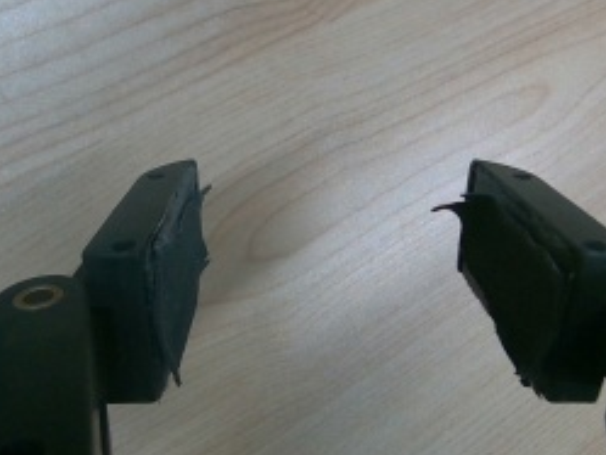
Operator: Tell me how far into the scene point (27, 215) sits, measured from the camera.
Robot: 127 mm from the camera.
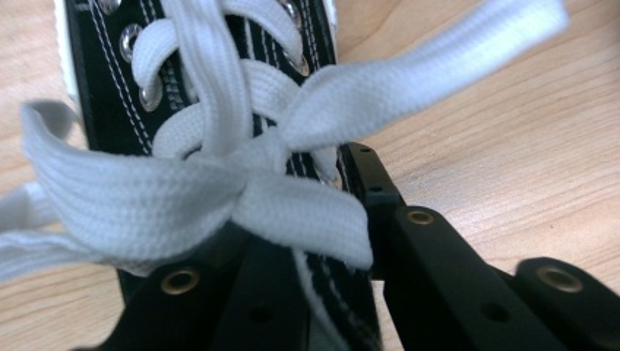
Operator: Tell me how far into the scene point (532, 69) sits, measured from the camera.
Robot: 141 mm from the camera.
